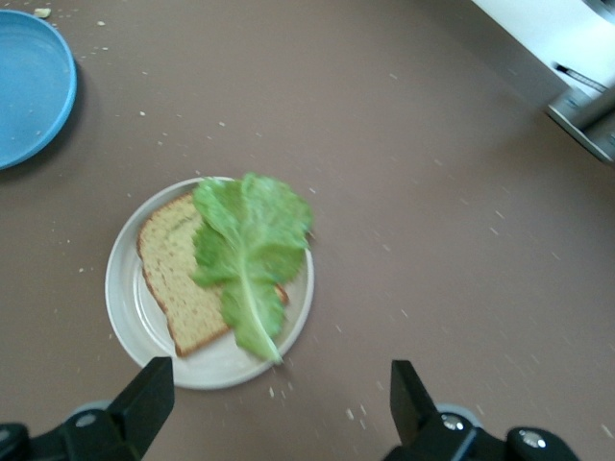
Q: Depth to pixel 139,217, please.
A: It's 36.8 cm away.
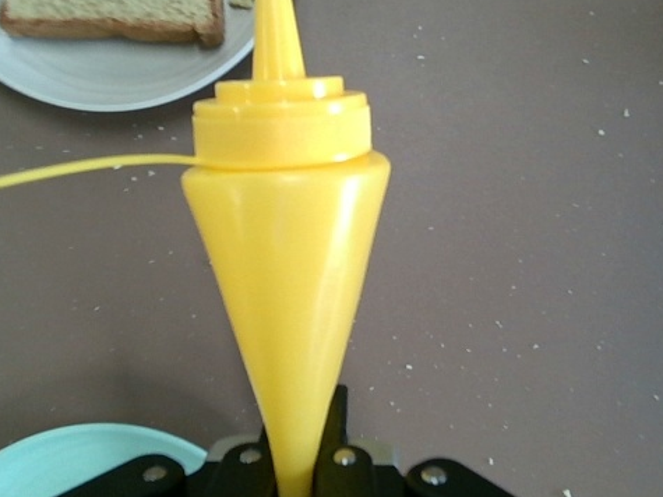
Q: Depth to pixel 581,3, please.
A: It's 30.0 cm away.
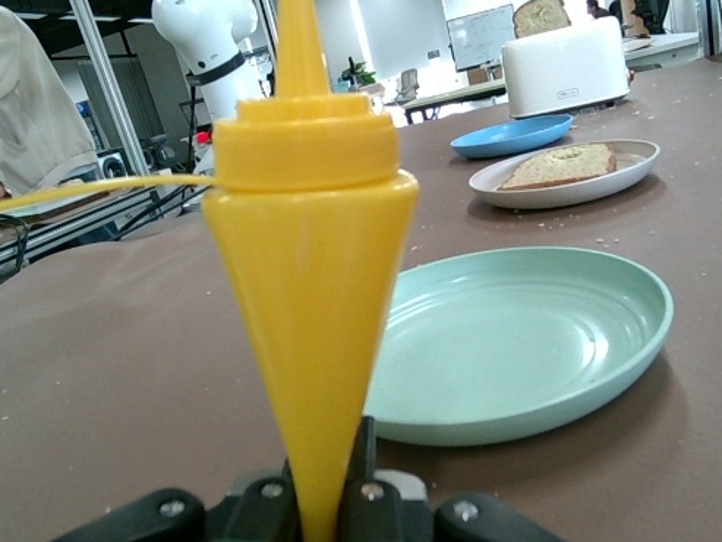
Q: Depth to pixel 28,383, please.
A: It's 46.3 cm away.
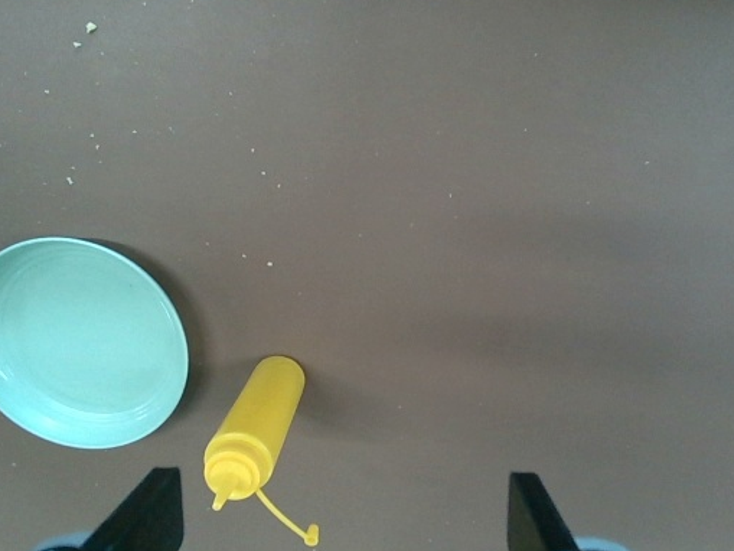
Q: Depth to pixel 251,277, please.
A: It's 48.8 cm away.
